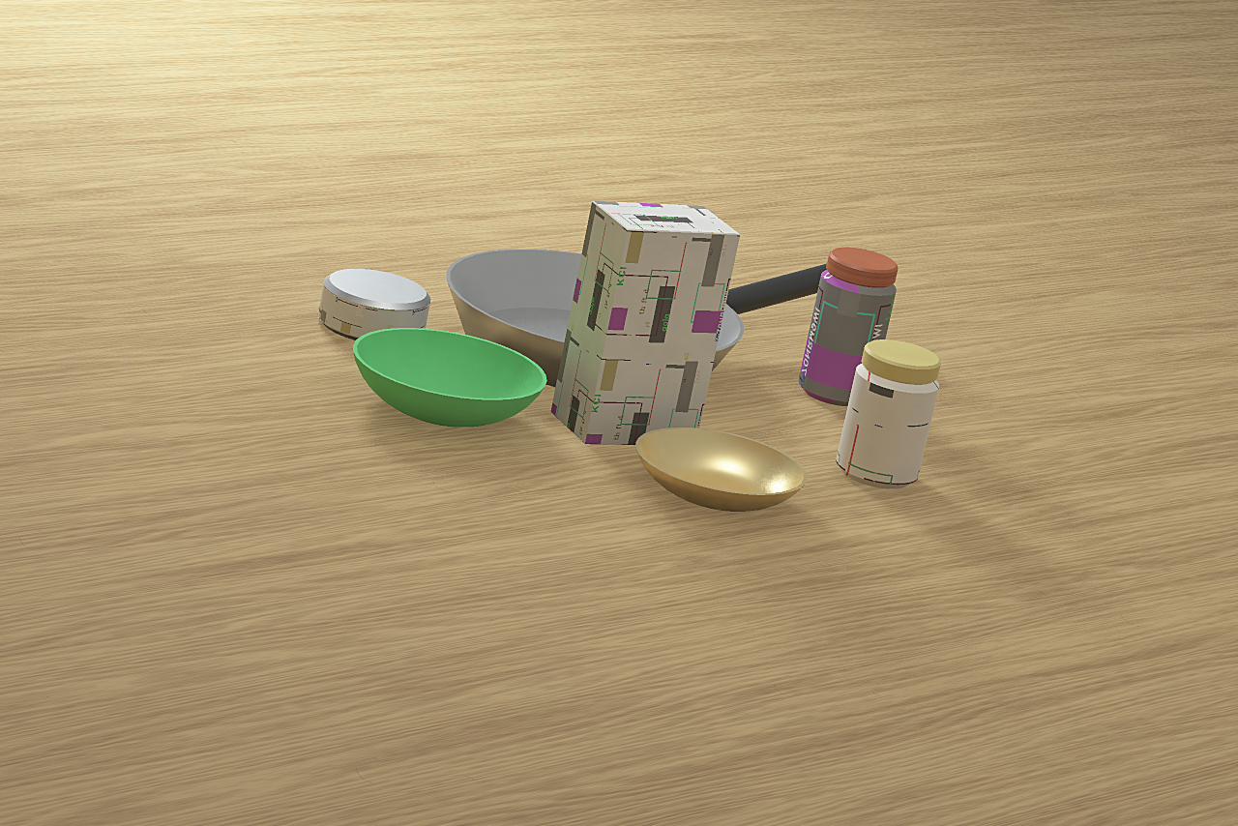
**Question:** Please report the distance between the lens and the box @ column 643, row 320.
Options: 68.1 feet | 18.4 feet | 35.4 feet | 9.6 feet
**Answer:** 9.6 feet

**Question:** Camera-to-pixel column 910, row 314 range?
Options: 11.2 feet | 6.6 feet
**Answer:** 11.2 feet

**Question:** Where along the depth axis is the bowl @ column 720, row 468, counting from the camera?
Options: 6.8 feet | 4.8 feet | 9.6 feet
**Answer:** 9.6 feet

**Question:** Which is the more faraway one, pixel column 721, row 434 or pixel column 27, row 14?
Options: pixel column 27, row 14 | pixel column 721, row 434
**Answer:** pixel column 27, row 14

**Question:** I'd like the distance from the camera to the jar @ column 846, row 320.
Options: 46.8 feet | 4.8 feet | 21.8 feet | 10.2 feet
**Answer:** 10.2 feet

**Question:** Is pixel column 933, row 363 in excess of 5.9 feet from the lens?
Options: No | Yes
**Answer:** Yes

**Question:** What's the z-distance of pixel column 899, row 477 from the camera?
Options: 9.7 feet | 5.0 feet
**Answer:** 9.7 feet

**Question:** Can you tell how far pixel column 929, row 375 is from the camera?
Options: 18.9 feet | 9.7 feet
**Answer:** 9.7 feet

